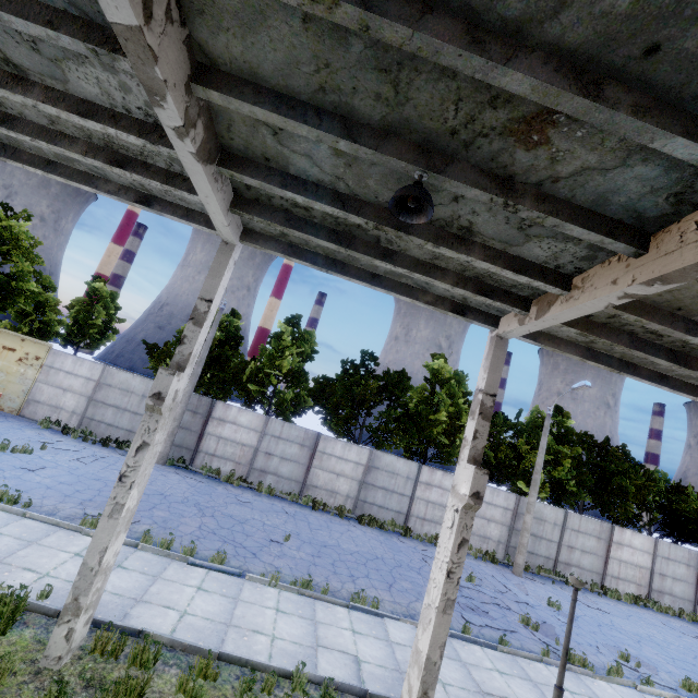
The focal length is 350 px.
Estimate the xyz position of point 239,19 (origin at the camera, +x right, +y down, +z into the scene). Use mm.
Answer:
(-1059, -3187, 3371)

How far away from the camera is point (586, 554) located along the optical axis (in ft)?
66.4

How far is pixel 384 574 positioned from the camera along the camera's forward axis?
12891 millimetres

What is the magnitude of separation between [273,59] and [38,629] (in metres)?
9.40

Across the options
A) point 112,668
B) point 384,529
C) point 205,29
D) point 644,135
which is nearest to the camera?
point 644,135

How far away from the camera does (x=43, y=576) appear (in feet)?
24.0

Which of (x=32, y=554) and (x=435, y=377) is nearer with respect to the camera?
(x=32, y=554)

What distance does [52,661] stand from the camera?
17.8ft

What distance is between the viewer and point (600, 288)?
4844 mm

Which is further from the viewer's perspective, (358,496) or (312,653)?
(358,496)

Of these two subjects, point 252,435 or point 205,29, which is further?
point 252,435

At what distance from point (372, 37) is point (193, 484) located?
684 inches

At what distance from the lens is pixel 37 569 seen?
7.45 m

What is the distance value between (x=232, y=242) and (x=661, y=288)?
6826 mm

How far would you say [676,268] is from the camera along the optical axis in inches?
150

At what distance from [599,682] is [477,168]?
14.5 m

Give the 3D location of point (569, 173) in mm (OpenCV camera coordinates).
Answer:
(2453, -1945, 3877)

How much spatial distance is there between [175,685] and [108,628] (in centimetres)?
174

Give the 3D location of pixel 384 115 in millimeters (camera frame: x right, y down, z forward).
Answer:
(393, -2594, 3869)

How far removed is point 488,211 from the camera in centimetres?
475

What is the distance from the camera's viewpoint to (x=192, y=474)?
687 inches

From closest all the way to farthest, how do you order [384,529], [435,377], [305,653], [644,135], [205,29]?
1. [644,135]
2. [205,29]
3. [305,653]
4. [384,529]
5. [435,377]

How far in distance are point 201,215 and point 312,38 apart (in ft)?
14.9
